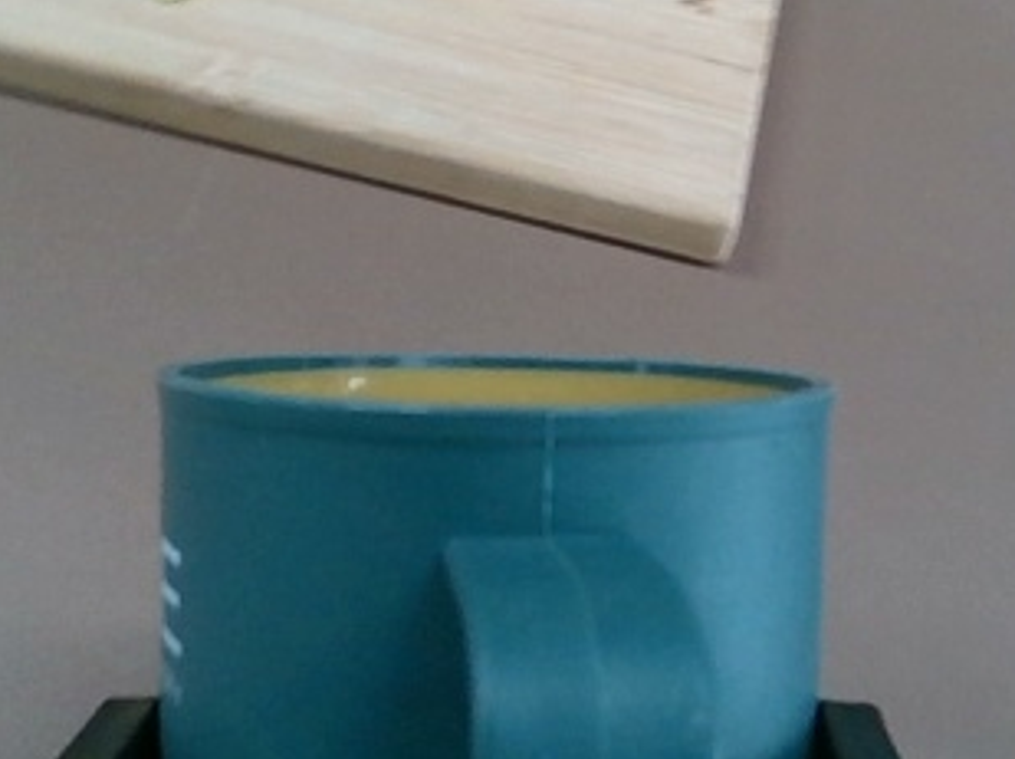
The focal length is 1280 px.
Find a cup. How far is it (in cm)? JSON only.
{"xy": [497, 602], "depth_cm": 10.7}
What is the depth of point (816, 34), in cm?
41.0
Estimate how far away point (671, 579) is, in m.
0.11
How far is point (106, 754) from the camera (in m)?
0.14
